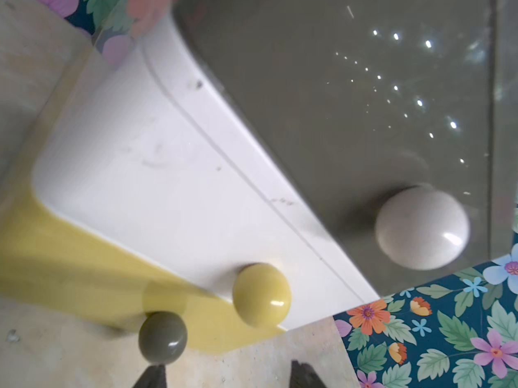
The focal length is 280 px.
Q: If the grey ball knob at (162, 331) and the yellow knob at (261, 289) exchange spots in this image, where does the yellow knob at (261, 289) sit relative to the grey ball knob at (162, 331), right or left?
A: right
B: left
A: B: left
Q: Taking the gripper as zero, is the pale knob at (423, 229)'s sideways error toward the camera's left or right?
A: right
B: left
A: A: right
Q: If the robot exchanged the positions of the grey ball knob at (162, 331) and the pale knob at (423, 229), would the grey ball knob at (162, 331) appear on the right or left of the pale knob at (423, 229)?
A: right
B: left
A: A: right
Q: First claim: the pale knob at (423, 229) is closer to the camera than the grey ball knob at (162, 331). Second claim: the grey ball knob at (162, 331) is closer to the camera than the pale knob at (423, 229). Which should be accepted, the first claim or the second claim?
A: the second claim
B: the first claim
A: B: the first claim
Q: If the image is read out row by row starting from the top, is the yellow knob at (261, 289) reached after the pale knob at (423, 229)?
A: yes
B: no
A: A: yes
